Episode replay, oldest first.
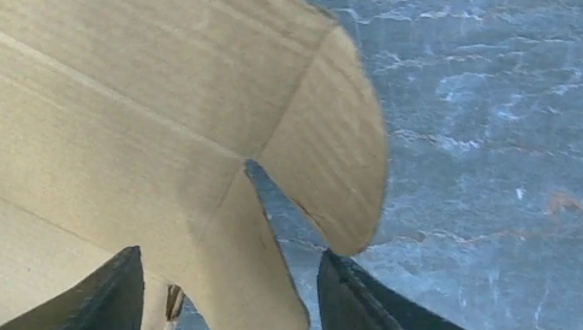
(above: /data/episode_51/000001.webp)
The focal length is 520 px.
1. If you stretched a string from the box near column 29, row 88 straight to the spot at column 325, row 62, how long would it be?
Just about 8.8 centimetres.
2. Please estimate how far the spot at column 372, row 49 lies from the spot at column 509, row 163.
About 8.6 centimetres.
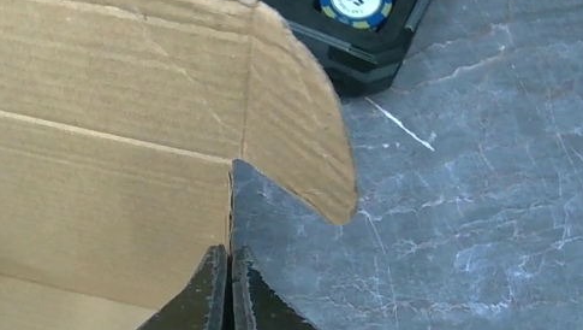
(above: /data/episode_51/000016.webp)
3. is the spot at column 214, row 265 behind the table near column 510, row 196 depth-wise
No
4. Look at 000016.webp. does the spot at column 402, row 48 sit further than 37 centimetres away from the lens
No
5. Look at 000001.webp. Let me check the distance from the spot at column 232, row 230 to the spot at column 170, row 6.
I get 7.2 centimetres.
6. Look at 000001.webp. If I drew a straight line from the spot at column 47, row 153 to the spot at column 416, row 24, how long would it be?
I'd say 18.1 centimetres.
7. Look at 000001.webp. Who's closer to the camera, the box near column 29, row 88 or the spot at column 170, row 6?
That's the spot at column 170, row 6.
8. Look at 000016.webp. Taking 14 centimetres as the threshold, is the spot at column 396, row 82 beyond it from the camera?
Yes
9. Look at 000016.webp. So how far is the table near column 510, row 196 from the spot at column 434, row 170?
The distance is about 4.4 centimetres.
